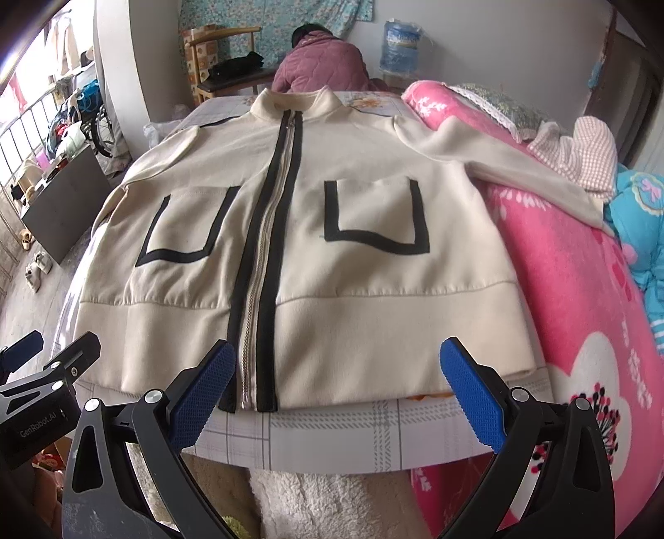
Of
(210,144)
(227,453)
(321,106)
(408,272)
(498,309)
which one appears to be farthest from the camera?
(321,106)

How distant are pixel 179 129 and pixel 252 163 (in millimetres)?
305

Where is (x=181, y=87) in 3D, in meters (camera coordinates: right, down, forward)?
(-1.098, -1.288, 1.167)

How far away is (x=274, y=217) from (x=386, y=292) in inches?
5.30

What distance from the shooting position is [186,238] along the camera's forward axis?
236 millimetres

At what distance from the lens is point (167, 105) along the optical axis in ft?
3.652

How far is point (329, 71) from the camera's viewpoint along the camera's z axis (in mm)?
784

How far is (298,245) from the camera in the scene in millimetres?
231

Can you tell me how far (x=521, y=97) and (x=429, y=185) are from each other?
7.589ft

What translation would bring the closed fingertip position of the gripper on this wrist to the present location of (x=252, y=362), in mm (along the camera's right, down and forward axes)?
(-64, 30, 39)

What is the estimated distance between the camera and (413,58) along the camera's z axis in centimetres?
116.1

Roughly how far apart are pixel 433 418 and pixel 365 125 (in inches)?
18.00

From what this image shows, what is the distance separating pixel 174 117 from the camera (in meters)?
1.193

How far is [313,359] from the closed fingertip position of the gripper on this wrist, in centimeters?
5.8

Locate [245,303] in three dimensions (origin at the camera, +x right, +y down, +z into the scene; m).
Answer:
(-0.076, 0.026, 0.196)

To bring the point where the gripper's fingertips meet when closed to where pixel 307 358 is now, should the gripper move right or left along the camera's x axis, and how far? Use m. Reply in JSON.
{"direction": "left", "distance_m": 0.024}

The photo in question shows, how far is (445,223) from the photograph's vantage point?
250 mm

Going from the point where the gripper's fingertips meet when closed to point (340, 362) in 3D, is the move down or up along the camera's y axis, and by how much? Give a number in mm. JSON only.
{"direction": "down", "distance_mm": 30}

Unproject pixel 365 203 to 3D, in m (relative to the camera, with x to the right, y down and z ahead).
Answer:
(0.028, -0.071, 0.259)

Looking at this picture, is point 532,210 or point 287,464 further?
point 532,210

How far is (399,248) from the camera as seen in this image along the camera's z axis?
0.241 metres

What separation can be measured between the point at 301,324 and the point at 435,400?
0.122 meters

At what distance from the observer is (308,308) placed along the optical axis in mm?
191

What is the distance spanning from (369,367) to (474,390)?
11.1 centimetres

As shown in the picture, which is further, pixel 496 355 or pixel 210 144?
pixel 210 144

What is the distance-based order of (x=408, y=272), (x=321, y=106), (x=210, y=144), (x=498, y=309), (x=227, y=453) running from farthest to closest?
1. (x=321, y=106)
2. (x=210, y=144)
3. (x=408, y=272)
4. (x=498, y=309)
5. (x=227, y=453)

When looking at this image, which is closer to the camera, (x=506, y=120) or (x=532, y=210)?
(x=532, y=210)
